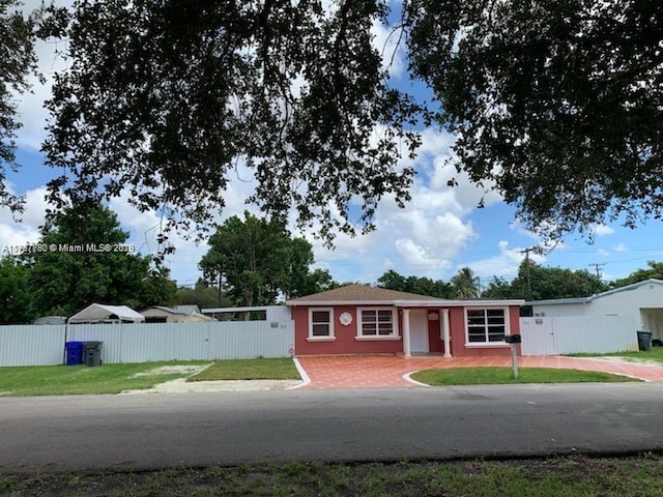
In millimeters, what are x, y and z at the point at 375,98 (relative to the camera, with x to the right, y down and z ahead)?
(551, -1873, 6609)

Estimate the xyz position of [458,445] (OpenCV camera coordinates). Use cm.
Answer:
(165, 257, 688)

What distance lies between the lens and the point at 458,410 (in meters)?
9.60

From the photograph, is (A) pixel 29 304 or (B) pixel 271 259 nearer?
(A) pixel 29 304

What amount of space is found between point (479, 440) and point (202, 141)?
532 centimetres

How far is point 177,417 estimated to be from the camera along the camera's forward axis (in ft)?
30.2

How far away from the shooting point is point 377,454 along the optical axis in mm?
6465

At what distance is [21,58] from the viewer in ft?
22.4

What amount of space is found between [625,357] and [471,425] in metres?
16.1

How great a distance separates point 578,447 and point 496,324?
16.4 m

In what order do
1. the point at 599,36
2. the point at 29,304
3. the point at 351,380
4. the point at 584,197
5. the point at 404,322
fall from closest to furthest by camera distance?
1. the point at 599,36
2. the point at 584,197
3. the point at 351,380
4. the point at 404,322
5. the point at 29,304

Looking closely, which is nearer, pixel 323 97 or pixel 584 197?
pixel 323 97

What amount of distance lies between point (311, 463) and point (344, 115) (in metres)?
4.16

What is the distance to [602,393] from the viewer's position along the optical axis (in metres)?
11.8

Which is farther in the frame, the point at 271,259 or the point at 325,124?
the point at 271,259

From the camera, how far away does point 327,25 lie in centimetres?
654

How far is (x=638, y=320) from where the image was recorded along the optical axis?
23.9 metres

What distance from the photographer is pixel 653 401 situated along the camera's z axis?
10.7 meters

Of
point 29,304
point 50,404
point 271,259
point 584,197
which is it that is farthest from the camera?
point 271,259

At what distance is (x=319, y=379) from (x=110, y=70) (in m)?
11.5

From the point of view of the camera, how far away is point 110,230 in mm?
35469

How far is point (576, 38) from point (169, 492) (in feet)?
20.5

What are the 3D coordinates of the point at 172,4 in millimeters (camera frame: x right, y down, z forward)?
(-1615, -2478, 5367)
